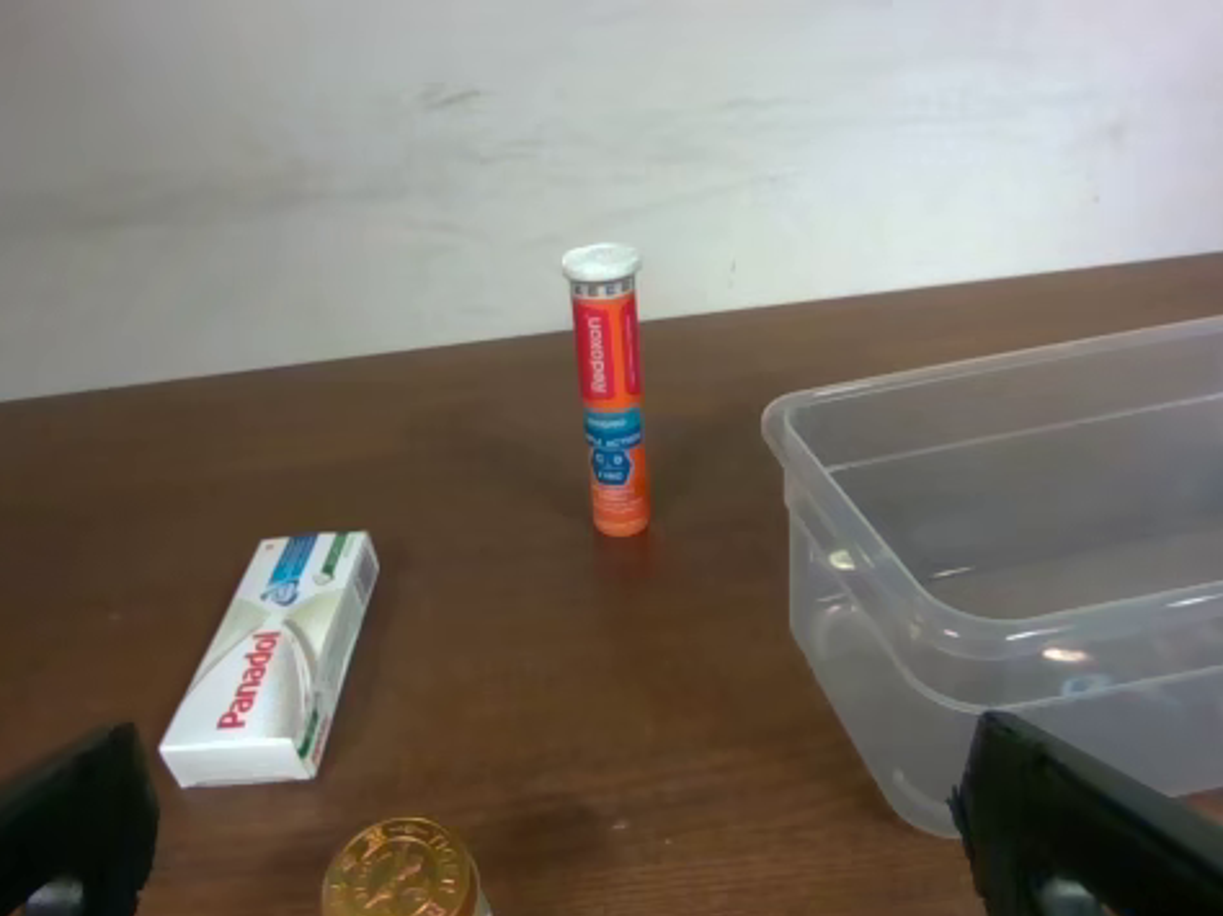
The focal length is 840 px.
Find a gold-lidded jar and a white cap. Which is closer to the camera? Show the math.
Gold-lidded jar: at (398, 886), depth ≈ 20.9 cm
White cap: at (599, 261), depth ≈ 33.9 cm
Comparison: 20.9 < 33.9
Answer: gold-lidded jar
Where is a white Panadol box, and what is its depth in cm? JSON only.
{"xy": [248, 726], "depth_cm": 29.4}
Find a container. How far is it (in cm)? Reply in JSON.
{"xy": [1087, 558], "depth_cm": 34.9}
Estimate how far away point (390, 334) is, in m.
0.618
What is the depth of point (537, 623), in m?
0.362
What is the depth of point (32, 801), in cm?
7.5
